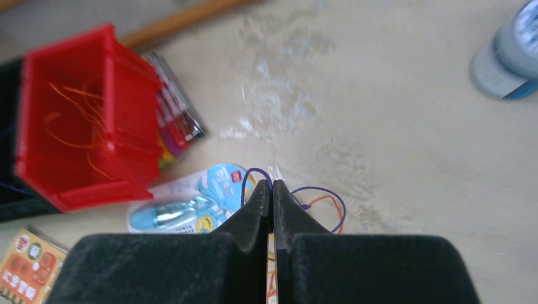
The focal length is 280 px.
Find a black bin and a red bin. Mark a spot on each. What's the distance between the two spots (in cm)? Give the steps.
Black bin: at (23, 204), depth ≈ 31.7 cm
Red bin: at (88, 152), depth ≈ 34.7 cm
Gap in the image plane ≈ 8.3 cm
Depth gap = 34.7 - 31.7 = 3.0 cm
Straight-line distance = sqrt(gap in the image plane^2 + depth gap^2) = sqrt(8.3^2 + 3.0^2) = 8.8 cm
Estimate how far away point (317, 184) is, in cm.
29.5
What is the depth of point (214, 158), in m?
0.329
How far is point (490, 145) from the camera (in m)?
0.263
